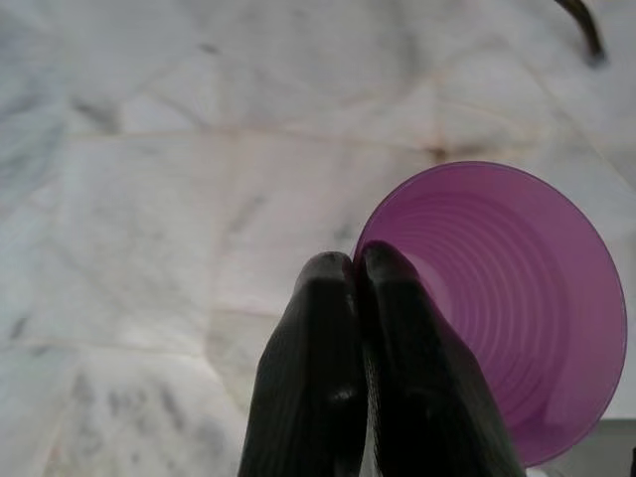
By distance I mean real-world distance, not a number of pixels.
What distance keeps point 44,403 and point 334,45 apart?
35.21 inches

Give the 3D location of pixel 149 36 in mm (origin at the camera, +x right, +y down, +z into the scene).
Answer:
(-356, -415, 826)

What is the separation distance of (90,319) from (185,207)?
0.284m

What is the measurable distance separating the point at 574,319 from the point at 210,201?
0.743 meters

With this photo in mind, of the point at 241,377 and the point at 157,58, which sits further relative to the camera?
the point at 157,58

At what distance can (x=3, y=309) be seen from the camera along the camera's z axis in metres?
0.805

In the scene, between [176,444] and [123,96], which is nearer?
[176,444]

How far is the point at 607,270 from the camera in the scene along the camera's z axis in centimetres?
11.7

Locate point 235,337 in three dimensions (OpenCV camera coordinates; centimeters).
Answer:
(-15.6, 17.9, 72.1)

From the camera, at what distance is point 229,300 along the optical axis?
743 millimetres

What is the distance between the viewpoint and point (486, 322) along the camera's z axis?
141 mm

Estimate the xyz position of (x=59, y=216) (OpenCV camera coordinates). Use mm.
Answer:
(-534, -44, 813)

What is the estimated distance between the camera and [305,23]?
32.34 inches

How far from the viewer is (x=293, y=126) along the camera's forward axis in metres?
0.804

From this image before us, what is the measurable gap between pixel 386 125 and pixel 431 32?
21.7 centimetres

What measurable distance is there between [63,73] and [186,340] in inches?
24.01

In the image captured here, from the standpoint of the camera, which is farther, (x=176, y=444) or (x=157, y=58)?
(x=157, y=58)

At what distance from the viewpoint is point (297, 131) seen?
80.3 cm

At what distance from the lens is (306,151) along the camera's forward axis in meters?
0.799

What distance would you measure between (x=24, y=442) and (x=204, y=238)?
19.60 inches

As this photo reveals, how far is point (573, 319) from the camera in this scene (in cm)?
12.2
